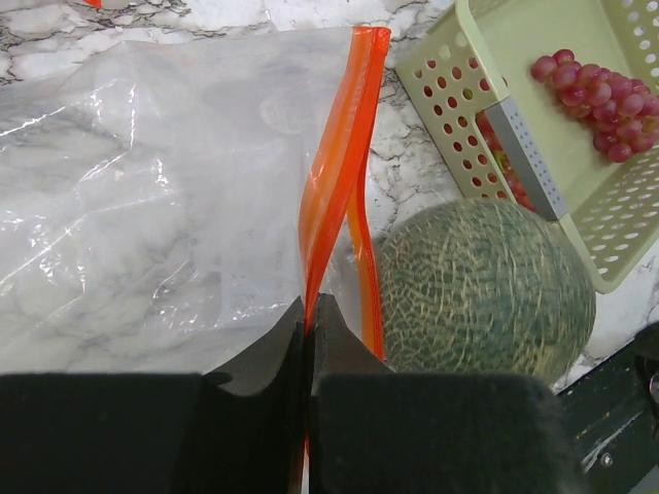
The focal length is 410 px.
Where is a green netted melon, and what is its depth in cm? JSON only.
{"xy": [488, 292], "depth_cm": 17.7}
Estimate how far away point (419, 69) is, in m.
0.273
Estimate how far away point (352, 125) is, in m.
0.112
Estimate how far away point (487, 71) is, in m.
0.223
